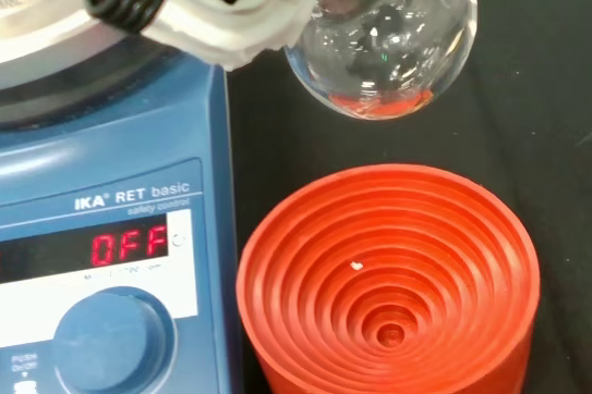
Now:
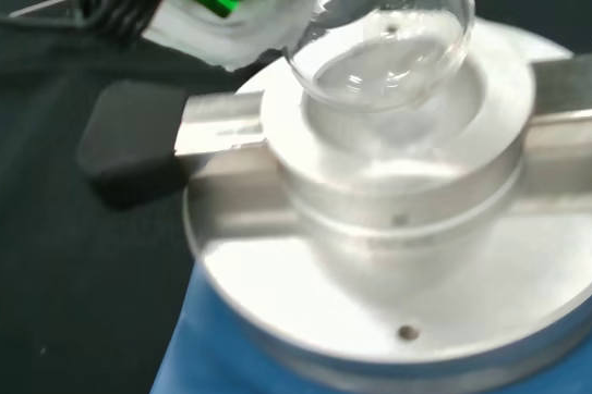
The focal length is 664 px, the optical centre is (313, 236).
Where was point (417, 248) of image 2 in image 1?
[8, 6]
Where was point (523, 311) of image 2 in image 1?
[72, 26]
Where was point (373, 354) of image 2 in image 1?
out of view
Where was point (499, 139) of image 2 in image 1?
out of view
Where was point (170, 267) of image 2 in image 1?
out of view
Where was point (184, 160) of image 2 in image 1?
out of view
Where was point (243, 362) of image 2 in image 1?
out of view
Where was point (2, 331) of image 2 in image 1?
out of view
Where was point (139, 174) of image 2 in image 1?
out of view
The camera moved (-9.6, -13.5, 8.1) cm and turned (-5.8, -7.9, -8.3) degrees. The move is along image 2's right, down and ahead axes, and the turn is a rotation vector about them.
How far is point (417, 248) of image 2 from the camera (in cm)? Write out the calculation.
Same point in image 1: (8, 6)
Lens distortion: small
Without the rotation = (8, 6) rotated by (5.8, 7.9, 8.3) degrees = (142, -94)
Shift in y = -94 − 248 = -342 px
Pixels from centre = -94 − 236 = -330 px
Depth = (focal length × move down − pixels from centre × move ahead) / shift = (664 × (-13.5) − (-330) × 8.1) / (-342) = (-8964 − (-2673)) / (-342) = -6291 / (-342) = 18.4 cm
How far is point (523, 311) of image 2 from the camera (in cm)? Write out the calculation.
Same point in image 1: (72, 26)
Lens distortion: small
Without the rotation = (72, 26) rotated by (5.8, 7.9, 8.3) degrees = (201, -68)
Shift in y = -68 − 311 = -379 px
Pixels from centre = -68 − 236 = -304 px
Depth = (focal length × move down − pixels from centre × move ahead) / shift = (664 × (-13.5) − (-304) × 8.1) / (-379) = (-8964 − (-2462.4)) / (-379) = -6501.6 / (-379) = 17.2 cm
